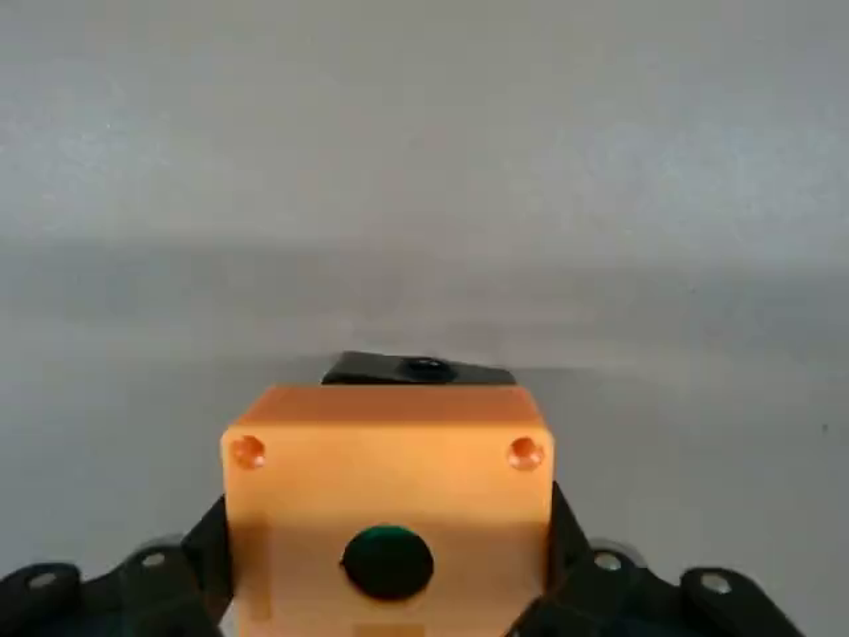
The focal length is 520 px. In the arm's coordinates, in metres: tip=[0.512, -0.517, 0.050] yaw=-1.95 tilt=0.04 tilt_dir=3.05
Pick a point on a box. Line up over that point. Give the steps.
Box: pixel (389, 531)
Going straight down, the gripper lands at: (399, 492)
Error right in the picture ≈ 0.000 m
Error up in the picture ≈ 0.009 m (measured parallel to the ground, though from here the point appears below the landing spot)
Picture right, in the arm's axes = (cos(yaw), sin(yaw)) = (cos(-1.95), sin(-1.95)) = (-0.370, -0.929)
Picture up, in the arm's axes = (-sin(yaw), cos(yaw)) = (0.929, -0.370)
Move = error right · picture right + error up · picture up = 0.000 · (-0.370, -0.929) + 0.009 · (0.929, -0.370) = (0.008, -0.003) m
Target = tip + move = (0.512, -0.517) + (0.008, -0.003) = (0.520, -0.520) m
Length of the move = √(0.008² + (-0.003)²) = 0.009 m
Already lined up (within 0.02 m)? 0.009 < 0.02, so yes
